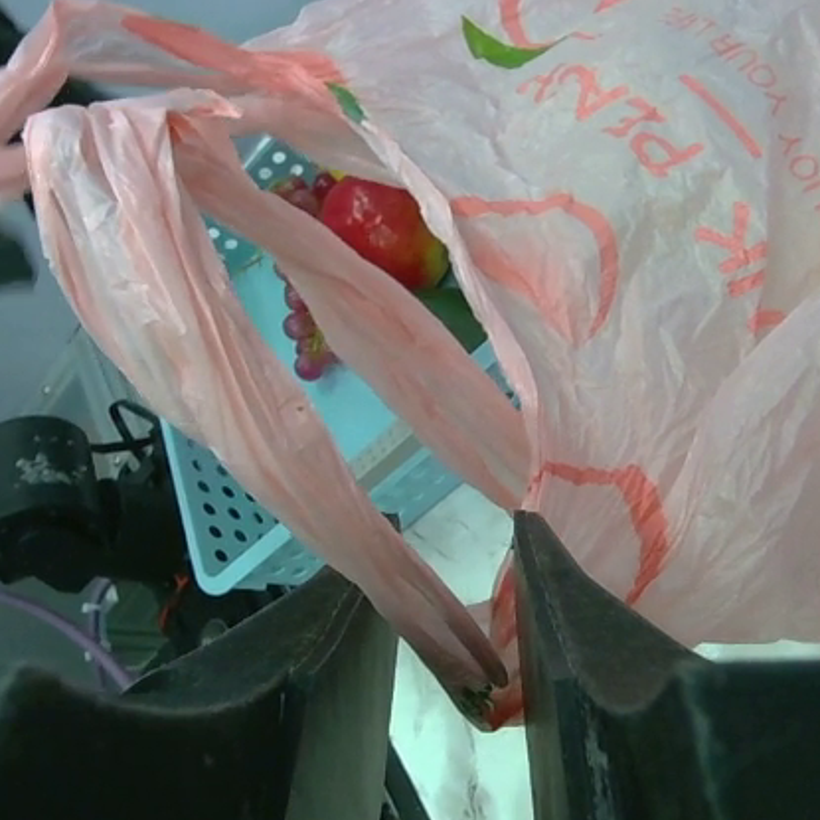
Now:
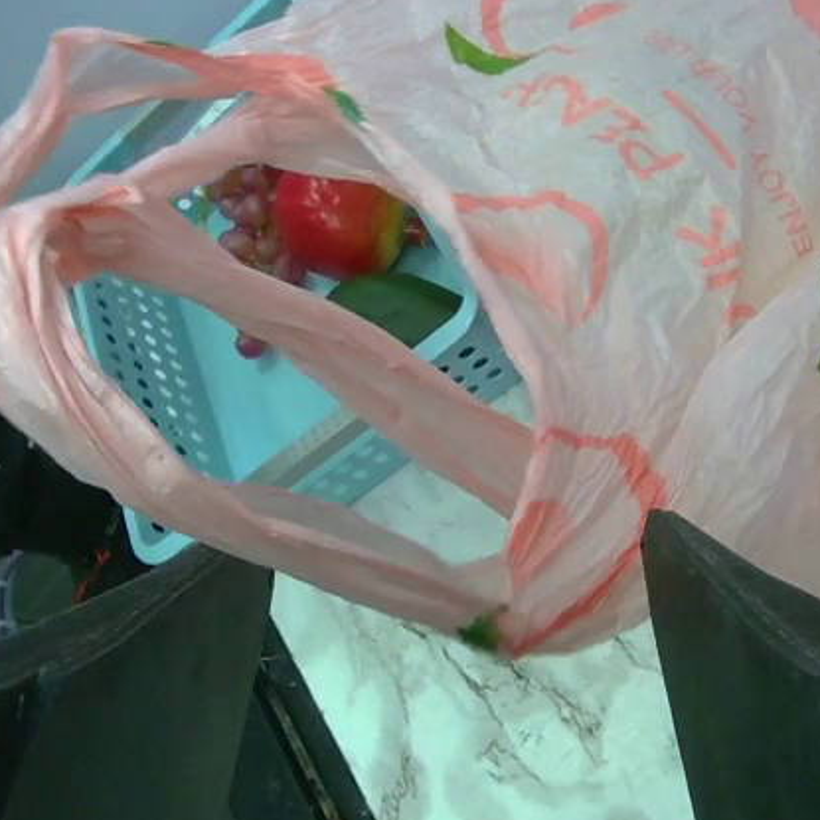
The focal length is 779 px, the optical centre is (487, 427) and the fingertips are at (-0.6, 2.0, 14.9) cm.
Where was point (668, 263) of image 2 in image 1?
[686, 268]
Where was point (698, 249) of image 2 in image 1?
[718, 252]
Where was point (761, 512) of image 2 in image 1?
[765, 561]
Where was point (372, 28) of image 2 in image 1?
[386, 27]
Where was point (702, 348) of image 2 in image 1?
[721, 363]
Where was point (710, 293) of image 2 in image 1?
[731, 300]
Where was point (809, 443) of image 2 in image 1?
out of view
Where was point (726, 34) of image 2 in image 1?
[753, 4]
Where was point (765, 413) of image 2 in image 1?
[773, 445]
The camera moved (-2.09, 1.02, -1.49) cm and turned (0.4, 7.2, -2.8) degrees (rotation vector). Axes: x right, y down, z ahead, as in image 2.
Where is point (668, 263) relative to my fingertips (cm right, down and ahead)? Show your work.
In image 1: (686, 268)
Lens distortion: small
With the camera's turn undone = (686, 268) rotated by (-0.4, -7.2, 2.8) degrees = (591, 285)
Disparity in x = 591 - 668 = -77 px
Pixels from centre = 591 - 487 = 104 px
Depth = (focal length * move right - pixels from centre * move ahead) / disparity = (779 * (-2.09) - 104 * (-1.49)) / (-77) = (-1628.11 - (-154.96)) / (-77) = -1473.15 / (-77) = 19.1 cm
Right of the camera = (x - centre x) * depth / focal length = (668 - 487) * 19.1 / 779 = 4.4 cm
Down from the camera = (y - centre y) * depth / focal length = (263 - 427) * 19.1 / 779 = -4.0 cm
From the fingertips = (right, down, depth) - fingertips = (4.4, -4.0, 19.1) - (-0.6, 2.0, 14.9) = (5.0, -6.0, 4.2) cm
If I closed now, would that point be between the fingertips? no
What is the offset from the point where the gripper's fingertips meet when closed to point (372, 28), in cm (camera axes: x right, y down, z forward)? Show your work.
In image 1: (386, 27)
Lens distortion: small
With the camera's turn undone = (386, 27) rotated by (-0.4, -7.2, 2.8) degrees = (305, 18)
Disparity in x = 305 - 372 = -67 px
Pixels from centre = 305 - 487 = -182 px
Depth = (focal length * move right - pixels from centre * move ahead) / disparity = (779 * (-2.09) - (-182) * (-1.49)) / (-67) = (-1628.11 - 271.18) / (-67) = -1899.29 / (-67) = 28.3 cm
Right of the camera ~ -4.2 cm
Down from the camera ~ -14.6 cm
From the fingertips = (right, down, depth) - fingertips = (-4.2, -14.6, 28.3) - (-0.6, 2.0, 14.9) = (-3.6, -16.6, 13.4) cm
If I closed now, would that point be between the fingertips? no
